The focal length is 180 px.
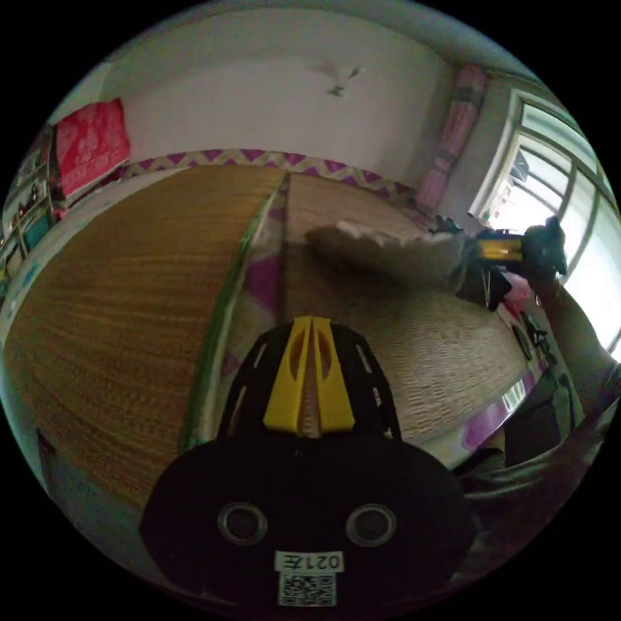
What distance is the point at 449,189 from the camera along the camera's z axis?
1704 millimetres

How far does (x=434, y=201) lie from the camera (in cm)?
193.7

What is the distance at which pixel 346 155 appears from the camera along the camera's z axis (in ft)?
5.844

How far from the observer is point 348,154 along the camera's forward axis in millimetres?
1777

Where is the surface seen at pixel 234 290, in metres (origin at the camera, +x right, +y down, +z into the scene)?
(-0.186, -0.060, 0.398)

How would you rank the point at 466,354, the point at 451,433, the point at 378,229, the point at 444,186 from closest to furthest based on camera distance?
the point at 451,433 < the point at 466,354 < the point at 378,229 < the point at 444,186

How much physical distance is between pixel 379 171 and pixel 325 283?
8.440 feet

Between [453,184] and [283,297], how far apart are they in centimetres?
285.4

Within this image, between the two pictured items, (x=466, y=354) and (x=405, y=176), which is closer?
(x=466, y=354)

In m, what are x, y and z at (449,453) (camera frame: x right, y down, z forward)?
(0.298, 0.304, 0.265)

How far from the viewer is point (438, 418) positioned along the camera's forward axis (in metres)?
0.309

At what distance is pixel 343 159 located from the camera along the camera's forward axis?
181.7 cm

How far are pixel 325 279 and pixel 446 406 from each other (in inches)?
17.90

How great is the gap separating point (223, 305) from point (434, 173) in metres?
2.925

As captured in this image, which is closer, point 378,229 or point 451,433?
point 451,433

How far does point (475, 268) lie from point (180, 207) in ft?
4.645

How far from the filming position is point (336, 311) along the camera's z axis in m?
0.436

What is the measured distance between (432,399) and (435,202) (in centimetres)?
280.0

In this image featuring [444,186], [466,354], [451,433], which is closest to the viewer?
[451,433]

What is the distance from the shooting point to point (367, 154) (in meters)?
1.787

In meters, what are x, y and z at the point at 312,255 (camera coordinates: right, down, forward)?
(-0.009, -0.192, 0.565)

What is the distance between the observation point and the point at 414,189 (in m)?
2.177

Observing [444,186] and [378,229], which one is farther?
[444,186]
